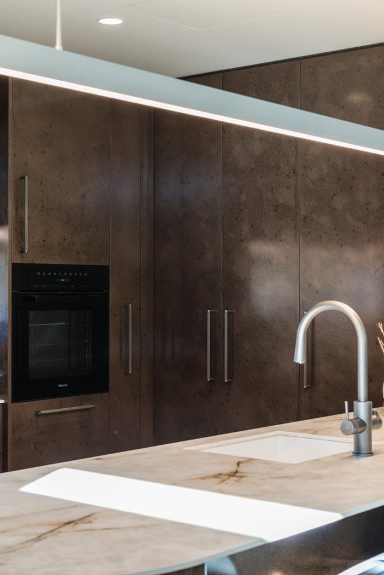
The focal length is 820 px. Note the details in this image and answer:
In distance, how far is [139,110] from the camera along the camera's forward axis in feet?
14.8

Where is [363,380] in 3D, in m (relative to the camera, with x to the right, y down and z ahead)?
(0.48, 0.26, 2.27)

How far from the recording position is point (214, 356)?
14.3 feet

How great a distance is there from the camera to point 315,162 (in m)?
4.02

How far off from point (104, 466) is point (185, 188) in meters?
2.59

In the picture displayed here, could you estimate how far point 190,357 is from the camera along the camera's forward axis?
4477mm

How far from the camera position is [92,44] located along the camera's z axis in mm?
3887

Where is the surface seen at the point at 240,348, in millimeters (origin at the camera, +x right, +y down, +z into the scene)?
(252, 320, 4254)

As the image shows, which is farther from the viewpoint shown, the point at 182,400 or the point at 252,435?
the point at 182,400

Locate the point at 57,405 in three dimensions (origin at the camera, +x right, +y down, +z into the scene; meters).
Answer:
(-0.67, 0.59, 4.06)

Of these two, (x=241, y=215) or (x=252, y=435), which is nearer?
(x=252, y=435)

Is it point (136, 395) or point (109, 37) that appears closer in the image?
point (109, 37)

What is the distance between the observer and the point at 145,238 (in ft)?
14.9

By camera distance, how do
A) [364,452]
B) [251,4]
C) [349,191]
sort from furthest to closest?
[349,191], [251,4], [364,452]

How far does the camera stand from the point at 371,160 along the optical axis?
152 inches

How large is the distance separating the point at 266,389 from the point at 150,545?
9.09ft

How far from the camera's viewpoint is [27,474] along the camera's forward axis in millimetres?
2039

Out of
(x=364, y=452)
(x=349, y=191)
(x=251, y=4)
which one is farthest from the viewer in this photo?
(x=349, y=191)

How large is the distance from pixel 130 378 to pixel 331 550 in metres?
2.57

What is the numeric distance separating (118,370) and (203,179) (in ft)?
3.69

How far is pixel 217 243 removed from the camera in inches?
172

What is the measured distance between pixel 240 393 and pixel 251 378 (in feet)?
0.34

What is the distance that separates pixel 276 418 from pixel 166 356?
0.76m
